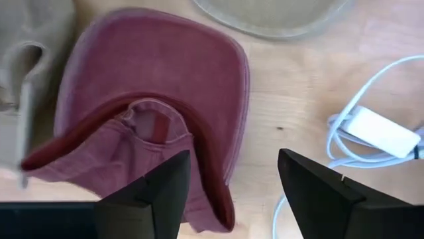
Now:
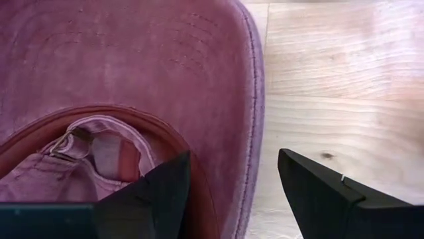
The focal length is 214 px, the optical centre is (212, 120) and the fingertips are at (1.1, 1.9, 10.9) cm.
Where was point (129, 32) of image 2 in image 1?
[172, 52]
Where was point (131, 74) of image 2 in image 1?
[170, 75]
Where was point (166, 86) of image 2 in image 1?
[191, 84]
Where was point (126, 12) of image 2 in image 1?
[172, 40]
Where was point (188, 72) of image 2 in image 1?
[205, 77]
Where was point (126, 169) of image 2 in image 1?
[158, 135]
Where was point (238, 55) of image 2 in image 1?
[236, 70]
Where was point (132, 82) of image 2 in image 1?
[170, 80]
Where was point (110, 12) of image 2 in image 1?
[163, 39]
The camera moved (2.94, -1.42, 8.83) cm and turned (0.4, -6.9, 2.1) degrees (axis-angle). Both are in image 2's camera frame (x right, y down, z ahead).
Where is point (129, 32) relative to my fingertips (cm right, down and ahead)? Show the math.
Same point in image 1: (172, 52)
Lens distortion: small
Corrected for the turn = (172, 52) rotated by (-0.4, 6.9, -2.1) degrees = (196, 56)
Parallax in x = 196 − 129 = 67 px
Pixels from centre = 196 − 212 = -16 px
Depth = (focal length × move right − pixels from centre × move ahead) ÷ parallax = (214 × 2.94 − (-16) × 8.83) ÷ 67 = (629.16 − (-141.28)) ÷ 67 = 770.44 ÷ 67 = 11.5 cm
Right of the camera = (x − centre x) × depth ÷ focal length = (129 − 212) × 11.5 ÷ 214 = -4.5 cm
Down from the camera = (y − centre y) × depth ÷ focal length = (32 − 120) × 11.5 ÷ 214 = -4.7 cm
Offset = (right, down, depth) − fingertips = (-4.5, -4.7, 11.5) − (1.1, 1.9, 10.9) = (-5.6, -6.6, 0.6) cm
Between the fingers? no
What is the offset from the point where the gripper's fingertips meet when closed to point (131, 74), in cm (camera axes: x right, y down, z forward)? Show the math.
Same point in image 1: (170, 75)
Lens distortion: small
Corrected for the turn = (170, 75) rotated by (-0.4, 6.9, -2.1) degrees = (195, 78)
Parallax in x = 195 − 131 = 64 px
Pixels from centre = 195 − 212 = -17 px
Depth = (focal length × move right − pixels from centre × move ahead) ÷ parallax = (214 × 2.94 − (-17) × 8.83) ÷ 64 = (629.16 − (-150.11)) ÷ 64 = 779.27 ÷ 64 = 12.2 cm
Right of the camera = (x − centre x) × depth ÷ focal length = (131 − 212) × 12.2 ÷ 214 = -4.6 cm
Down from the camera = (y − centre y) × depth ÷ focal length = (74 − 120) × 12.2 ÷ 214 = -2.6 cm
Offset = (right, down, depth) − fingertips = (-4.6, -2.6, 12.2) − (1.1, 1.9, 10.9) = (-5.7, -4.5, 1.3) cm
Between the fingers? no
